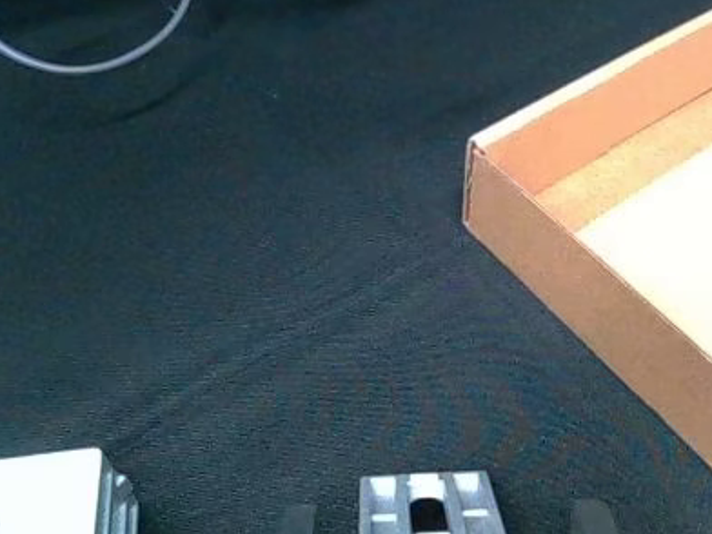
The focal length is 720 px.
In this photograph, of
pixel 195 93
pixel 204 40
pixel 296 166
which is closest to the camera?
pixel 296 166

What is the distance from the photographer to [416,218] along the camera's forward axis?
0.25 metres

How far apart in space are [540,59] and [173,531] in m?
0.24

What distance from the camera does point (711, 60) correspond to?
27.0cm

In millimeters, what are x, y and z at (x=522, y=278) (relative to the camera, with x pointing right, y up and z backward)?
(55, -4, -234)

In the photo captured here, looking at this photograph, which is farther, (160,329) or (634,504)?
(160,329)

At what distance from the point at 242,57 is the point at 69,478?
0.665 feet

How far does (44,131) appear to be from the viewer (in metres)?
0.29

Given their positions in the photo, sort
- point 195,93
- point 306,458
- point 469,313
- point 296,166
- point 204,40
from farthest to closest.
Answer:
point 204,40
point 195,93
point 296,166
point 469,313
point 306,458

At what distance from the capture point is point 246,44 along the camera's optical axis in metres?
0.32

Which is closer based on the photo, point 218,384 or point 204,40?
point 218,384

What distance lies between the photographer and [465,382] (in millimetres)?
215

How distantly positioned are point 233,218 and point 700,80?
0.618 ft

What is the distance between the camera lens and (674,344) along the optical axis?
0.594 feet

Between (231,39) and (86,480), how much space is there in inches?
8.49

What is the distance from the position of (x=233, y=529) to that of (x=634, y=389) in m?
0.12

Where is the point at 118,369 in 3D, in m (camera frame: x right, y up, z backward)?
(-0.073, -0.032, -0.223)

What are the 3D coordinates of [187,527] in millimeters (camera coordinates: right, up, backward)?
(-45, -70, -193)

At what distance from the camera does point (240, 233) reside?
0.25m

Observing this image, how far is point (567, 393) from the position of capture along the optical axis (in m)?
0.21

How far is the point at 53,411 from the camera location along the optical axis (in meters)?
0.21

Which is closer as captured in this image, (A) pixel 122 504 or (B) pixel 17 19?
(A) pixel 122 504

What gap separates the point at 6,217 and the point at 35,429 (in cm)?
8.8
